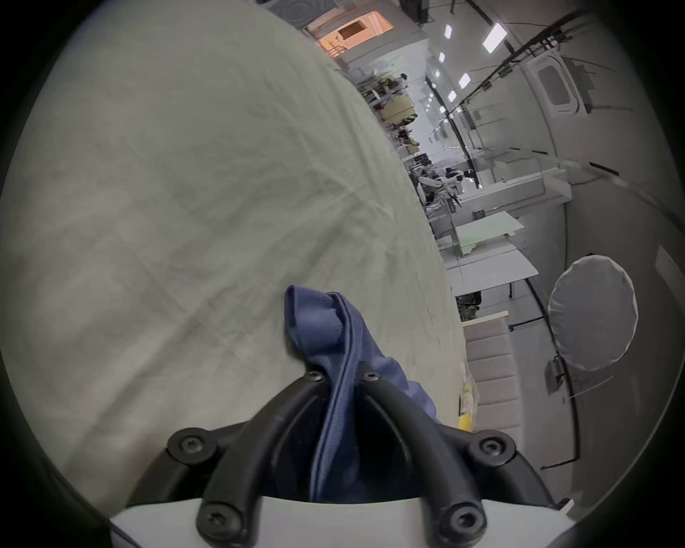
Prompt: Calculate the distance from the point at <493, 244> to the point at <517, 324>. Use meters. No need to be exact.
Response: 2.70 m

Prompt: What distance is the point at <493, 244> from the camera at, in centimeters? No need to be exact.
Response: 336 cm

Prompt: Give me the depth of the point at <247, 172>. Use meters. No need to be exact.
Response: 0.10 m

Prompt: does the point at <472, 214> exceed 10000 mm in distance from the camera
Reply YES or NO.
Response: NO

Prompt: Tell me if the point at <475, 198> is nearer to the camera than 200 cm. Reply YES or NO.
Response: NO

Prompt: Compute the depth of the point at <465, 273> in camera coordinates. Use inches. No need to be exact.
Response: 124 in

